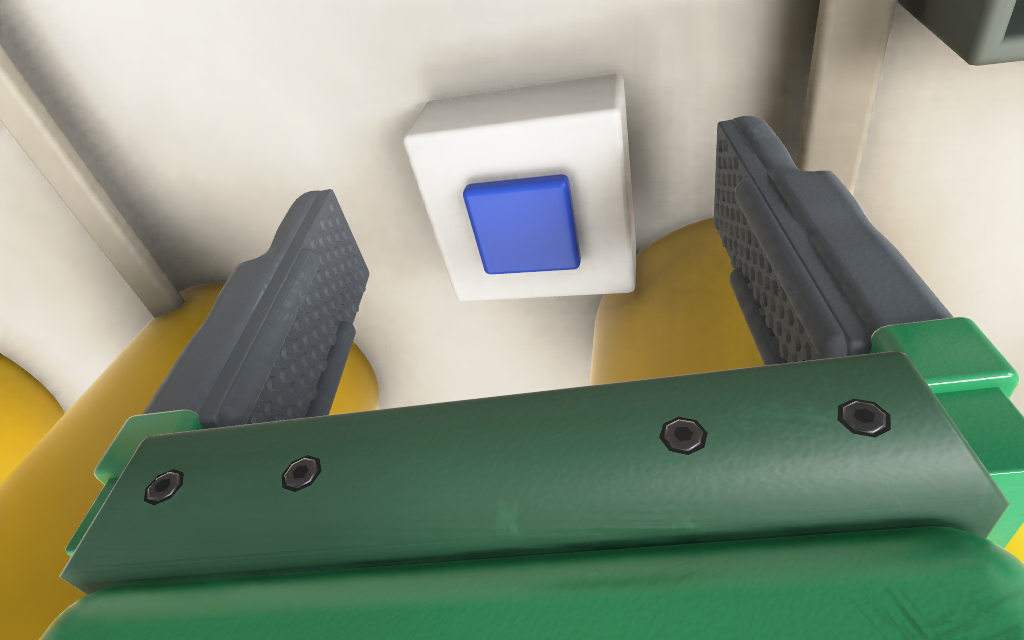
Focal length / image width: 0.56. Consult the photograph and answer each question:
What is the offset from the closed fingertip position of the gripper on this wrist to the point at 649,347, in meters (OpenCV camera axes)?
(0.035, 0.038, 0.014)

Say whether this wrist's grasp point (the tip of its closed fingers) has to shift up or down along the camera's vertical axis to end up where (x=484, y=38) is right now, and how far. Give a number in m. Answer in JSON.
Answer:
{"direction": "up", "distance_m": 0.050}

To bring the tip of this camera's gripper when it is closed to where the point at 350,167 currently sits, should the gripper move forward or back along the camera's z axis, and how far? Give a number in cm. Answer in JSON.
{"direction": "forward", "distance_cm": 4.9}

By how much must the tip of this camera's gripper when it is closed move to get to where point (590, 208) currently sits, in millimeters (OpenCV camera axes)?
(19, -2, 14)

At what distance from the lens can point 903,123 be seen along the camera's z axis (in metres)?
0.16

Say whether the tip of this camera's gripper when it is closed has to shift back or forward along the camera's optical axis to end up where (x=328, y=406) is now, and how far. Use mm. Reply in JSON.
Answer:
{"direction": "back", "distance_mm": 26}

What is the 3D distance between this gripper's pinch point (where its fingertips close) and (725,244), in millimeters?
50

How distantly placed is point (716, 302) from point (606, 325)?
0.04m

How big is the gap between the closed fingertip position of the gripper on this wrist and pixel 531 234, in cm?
1.7

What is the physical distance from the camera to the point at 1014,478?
0.204 ft

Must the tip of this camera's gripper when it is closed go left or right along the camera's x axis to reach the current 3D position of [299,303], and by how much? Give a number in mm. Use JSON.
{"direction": "left", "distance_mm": 47}

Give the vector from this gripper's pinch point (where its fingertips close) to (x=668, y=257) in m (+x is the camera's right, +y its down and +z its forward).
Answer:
(0.047, 0.010, 0.036)

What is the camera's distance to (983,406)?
0.07 metres

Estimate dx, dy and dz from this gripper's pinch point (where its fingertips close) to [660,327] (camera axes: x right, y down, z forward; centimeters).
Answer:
(3.9, 3.2, 1.6)

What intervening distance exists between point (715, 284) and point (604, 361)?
0.04 metres

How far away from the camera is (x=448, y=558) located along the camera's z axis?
0.06 meters

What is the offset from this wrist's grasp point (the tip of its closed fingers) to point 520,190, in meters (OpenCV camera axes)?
(-0.001, -0.005, 0.007)

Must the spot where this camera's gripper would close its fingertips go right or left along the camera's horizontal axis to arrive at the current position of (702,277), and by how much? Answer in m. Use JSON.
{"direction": "right", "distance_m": 0.052}

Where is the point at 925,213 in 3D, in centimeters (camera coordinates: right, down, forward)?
(12.6, -3.3, 17.7)

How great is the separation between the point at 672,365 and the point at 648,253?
0.06m
